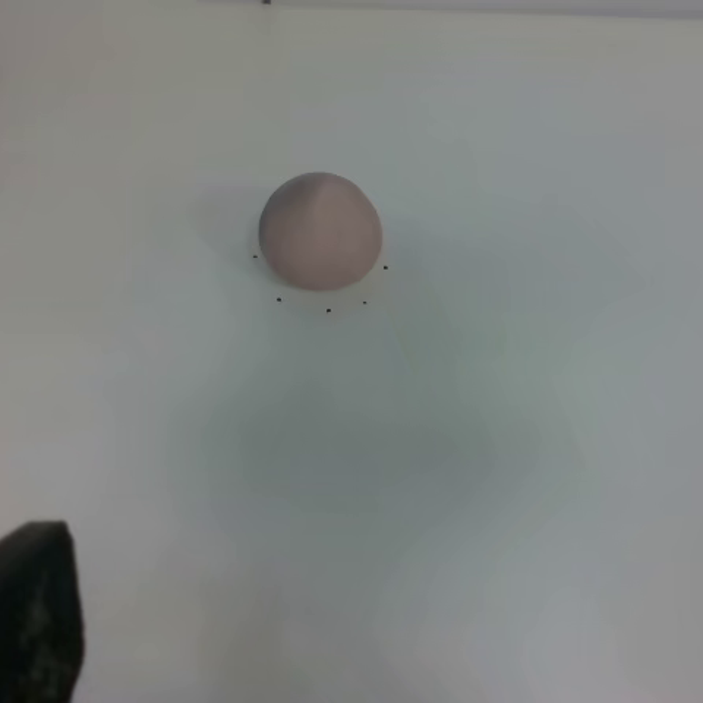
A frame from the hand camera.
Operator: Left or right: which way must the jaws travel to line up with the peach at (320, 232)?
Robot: Left.
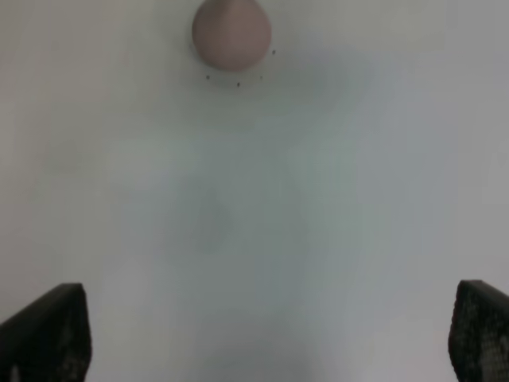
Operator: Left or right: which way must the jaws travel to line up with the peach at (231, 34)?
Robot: Left.
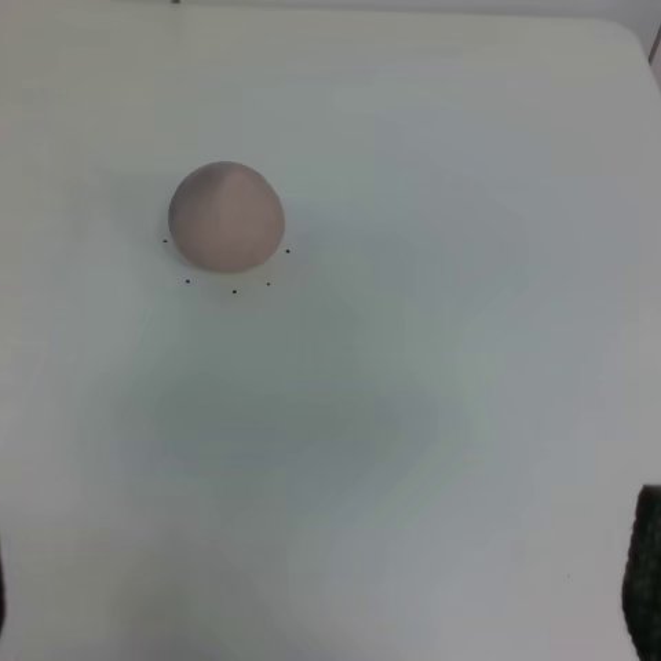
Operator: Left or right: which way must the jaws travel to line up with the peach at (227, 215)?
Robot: Left.
